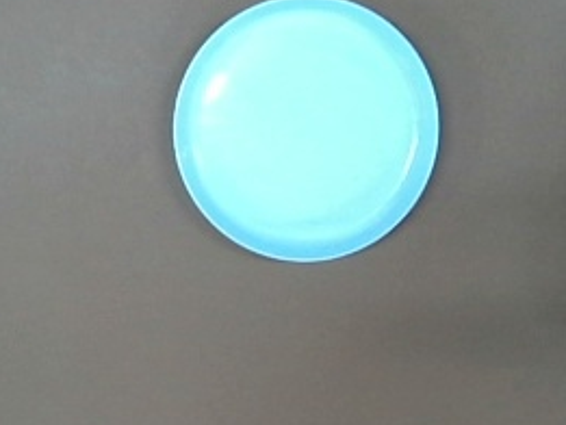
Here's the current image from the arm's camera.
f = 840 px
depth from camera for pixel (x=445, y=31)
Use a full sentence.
The distance from the camera to pixel (x=445, y=31) is 605 mm.

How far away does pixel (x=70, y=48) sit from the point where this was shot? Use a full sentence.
Pixel (x=70, y=48) sits 609 mm from the camera.

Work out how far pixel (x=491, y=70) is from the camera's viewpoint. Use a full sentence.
The distance between the lens and pixel (x=491, y=70) is 608 mm.

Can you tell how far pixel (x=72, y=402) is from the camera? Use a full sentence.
The camera is separated from pixel (x=72, y=402) by 638 mm.

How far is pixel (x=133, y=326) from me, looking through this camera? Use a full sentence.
Along the camera's viewing axis, pixel (x=133, y=326) is 631 mm out.

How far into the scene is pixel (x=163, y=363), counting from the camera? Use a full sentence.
The depth at pixel (x=163, y=363) is 634 mm.

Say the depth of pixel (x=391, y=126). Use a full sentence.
In this image, the depth of pixel (x=391, y=126) is roughly 605 mm.

